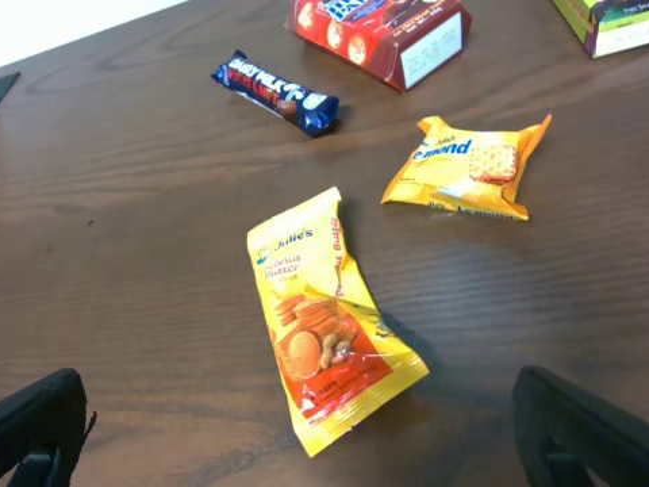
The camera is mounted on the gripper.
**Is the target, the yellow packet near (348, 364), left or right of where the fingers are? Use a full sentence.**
Relative to the gripper, the yellow packet near (348, 364) is on the right.

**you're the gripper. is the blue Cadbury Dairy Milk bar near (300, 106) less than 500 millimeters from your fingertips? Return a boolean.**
True

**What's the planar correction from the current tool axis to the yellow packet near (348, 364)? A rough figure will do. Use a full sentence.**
The alignment correction needed for the yellow packet near (348, 364) in the gripper frame is 2 centimeters to the right and 6 centimeters down.

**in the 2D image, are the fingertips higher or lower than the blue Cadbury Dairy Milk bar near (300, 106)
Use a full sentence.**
The fingertips are lower in the 2D image.

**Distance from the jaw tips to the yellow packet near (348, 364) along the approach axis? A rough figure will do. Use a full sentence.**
The axial distance from the jaws to the yellow packet near (348, 364) is 8 centimeters.

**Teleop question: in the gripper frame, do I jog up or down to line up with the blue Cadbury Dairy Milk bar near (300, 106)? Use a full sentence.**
For pointing at the blue Cadbury Dairy Milk bar near (300, 106), the required vertical shift in the tool frame is up.

